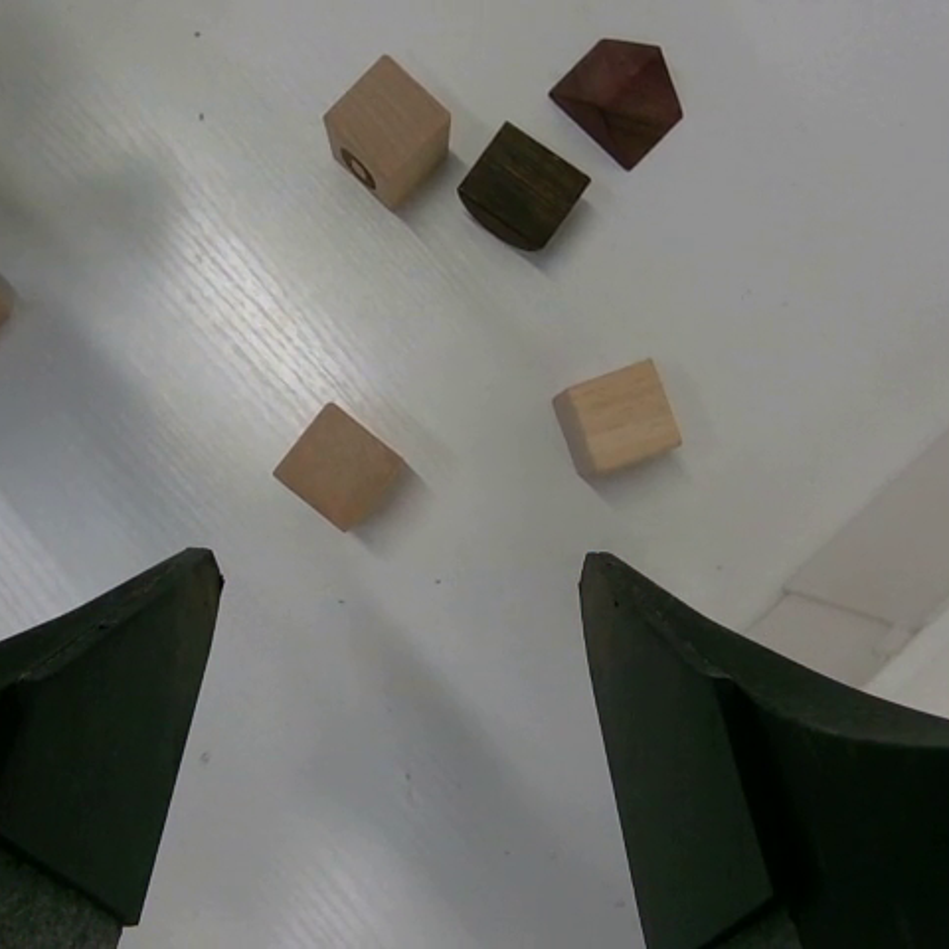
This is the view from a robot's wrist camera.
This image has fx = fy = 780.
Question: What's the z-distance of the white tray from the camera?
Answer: 229 millimeters from the camera.

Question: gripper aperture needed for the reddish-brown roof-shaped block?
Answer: Looks like 40 millimeters.

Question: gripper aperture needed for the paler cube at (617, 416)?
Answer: It measures about 36 millimeters.

